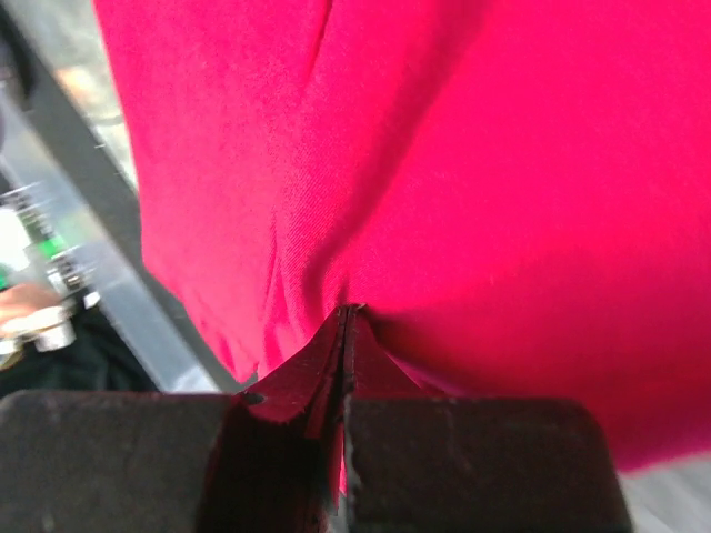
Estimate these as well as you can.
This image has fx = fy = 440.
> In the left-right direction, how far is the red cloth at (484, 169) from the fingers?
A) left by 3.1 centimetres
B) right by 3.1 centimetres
B) right by 3.1 centimetres
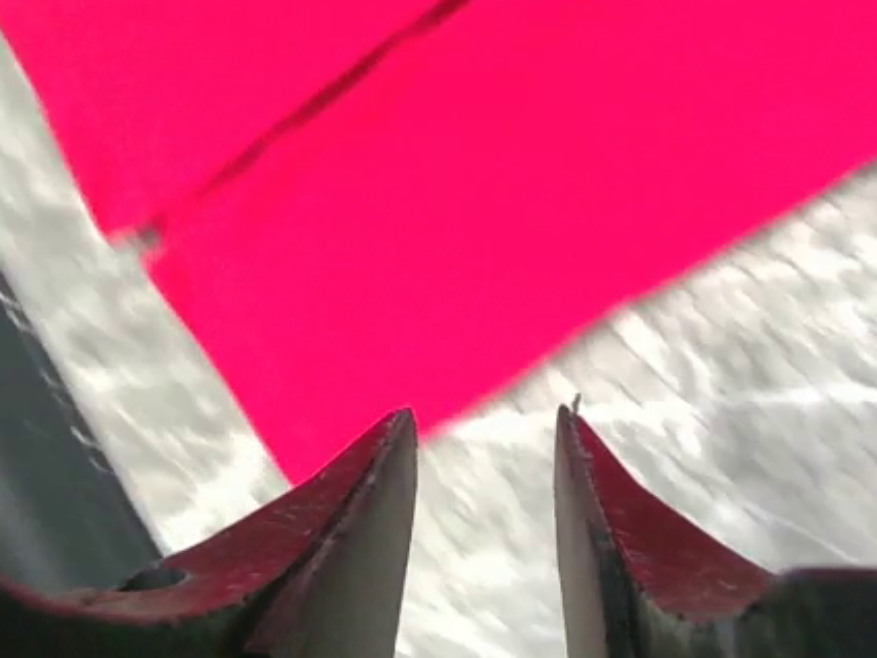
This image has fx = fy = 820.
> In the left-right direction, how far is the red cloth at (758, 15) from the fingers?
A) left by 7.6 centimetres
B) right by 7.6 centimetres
B) right by 7.6 centimetres
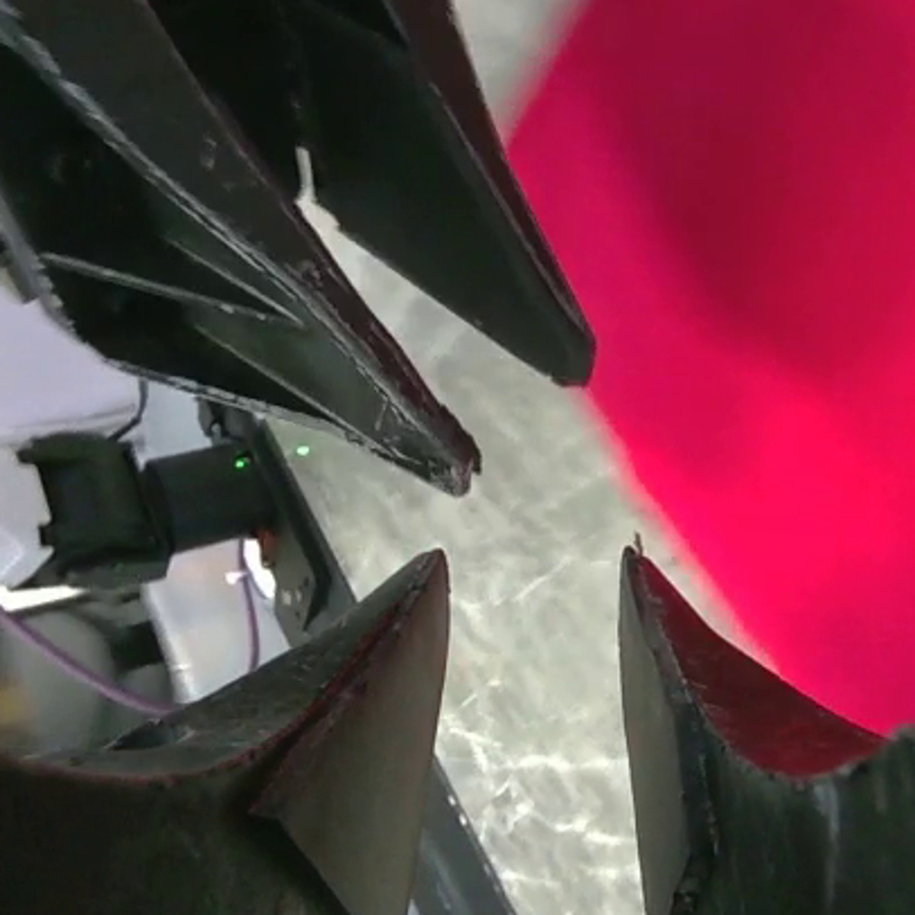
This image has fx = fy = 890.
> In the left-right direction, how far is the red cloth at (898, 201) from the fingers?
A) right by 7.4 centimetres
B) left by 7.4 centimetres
A) right by 7.4 centimetres
